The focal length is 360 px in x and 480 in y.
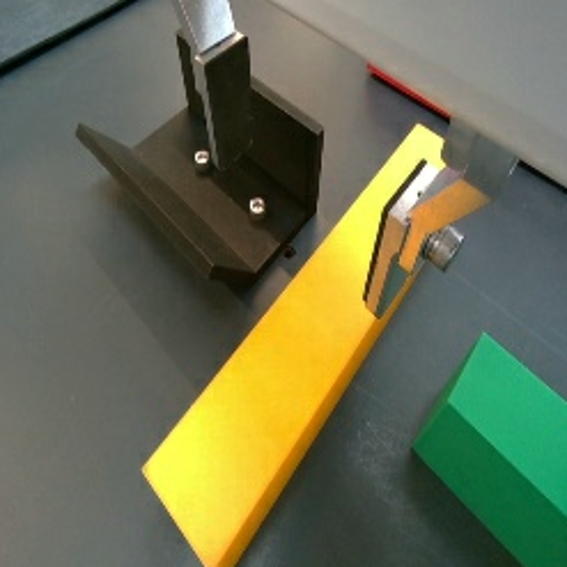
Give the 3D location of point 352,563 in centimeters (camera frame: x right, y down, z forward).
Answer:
(2.9, 8.8, 14.8)

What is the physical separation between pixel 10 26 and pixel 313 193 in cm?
28.3

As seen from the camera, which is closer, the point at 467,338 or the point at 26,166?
the point at 467,338

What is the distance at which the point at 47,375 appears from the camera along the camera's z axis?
0.598 ft

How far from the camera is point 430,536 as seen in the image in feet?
0.500

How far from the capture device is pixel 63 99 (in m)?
0.282

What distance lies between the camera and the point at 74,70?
0.985 feet

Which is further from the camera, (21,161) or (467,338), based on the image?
(21,161)

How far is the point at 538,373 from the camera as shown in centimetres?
18.5

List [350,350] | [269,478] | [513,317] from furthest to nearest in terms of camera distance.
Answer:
[513,317] > [350,350] > [269,478]

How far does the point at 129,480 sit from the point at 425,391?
0.146 meters

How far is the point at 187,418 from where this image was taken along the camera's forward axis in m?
0.136

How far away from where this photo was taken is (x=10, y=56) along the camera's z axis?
294 millimetres

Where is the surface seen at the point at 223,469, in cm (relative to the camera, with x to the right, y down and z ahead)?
(-2.2, 5.0, 12.9)

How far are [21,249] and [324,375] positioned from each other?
0.197 m

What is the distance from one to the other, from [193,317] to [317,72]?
0.639 feet

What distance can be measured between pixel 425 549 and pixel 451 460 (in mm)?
31

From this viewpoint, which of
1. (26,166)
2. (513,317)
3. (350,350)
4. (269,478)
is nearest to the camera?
(269,478)

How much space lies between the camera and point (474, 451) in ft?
0.442

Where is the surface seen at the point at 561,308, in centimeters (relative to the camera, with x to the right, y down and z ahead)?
(15.7, 1.1, 20.2)

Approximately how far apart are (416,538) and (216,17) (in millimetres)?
176

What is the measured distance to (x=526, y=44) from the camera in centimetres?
4.6

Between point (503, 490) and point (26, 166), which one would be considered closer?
point (503, 490)
